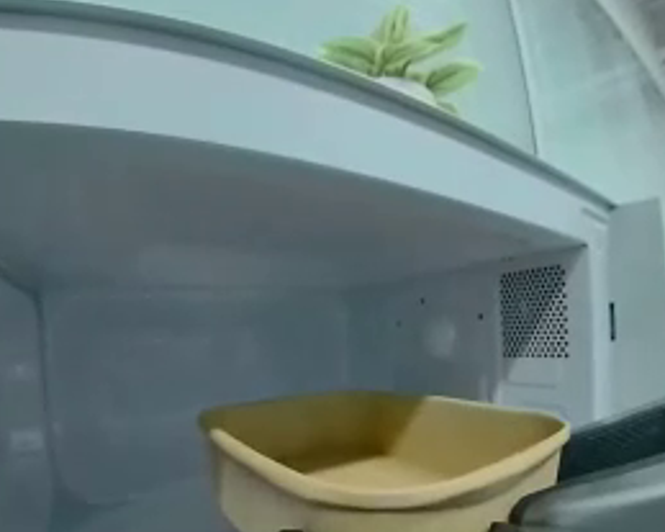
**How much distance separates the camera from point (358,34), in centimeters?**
55.8 cm.

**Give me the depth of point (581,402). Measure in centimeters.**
18.1 cm.

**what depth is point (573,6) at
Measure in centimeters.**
115.2 cm.

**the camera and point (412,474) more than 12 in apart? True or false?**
False.

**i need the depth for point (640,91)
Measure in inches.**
58.3 in.

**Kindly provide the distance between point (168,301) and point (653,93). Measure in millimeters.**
2473 mm.

